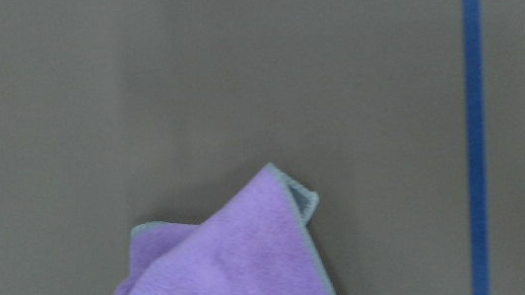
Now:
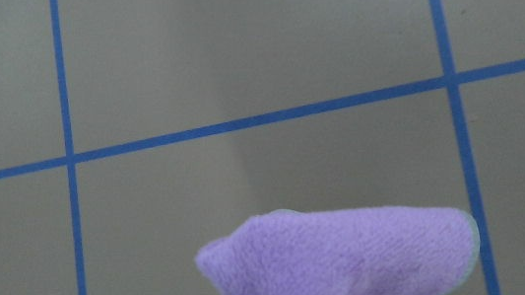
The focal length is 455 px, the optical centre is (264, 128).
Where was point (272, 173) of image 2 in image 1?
out of view
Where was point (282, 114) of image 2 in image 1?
out of view
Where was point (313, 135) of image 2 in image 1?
out of view
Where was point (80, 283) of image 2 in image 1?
out of view
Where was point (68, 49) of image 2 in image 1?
out of view
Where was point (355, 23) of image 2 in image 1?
out of view
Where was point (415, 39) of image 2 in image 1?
out of view
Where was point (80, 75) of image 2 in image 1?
out of view
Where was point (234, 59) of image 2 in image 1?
out of view
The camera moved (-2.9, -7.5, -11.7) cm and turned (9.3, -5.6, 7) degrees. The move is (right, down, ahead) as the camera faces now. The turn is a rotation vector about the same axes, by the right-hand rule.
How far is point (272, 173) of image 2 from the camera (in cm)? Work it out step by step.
Same point in image 1: out of view, so can't triangulate
Estimated depth ≈ 42.8 cm
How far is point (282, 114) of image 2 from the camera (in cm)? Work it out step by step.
Same point in image 1: out of view, so can't triangulate
Estimated depth ≈ 43.1 cm
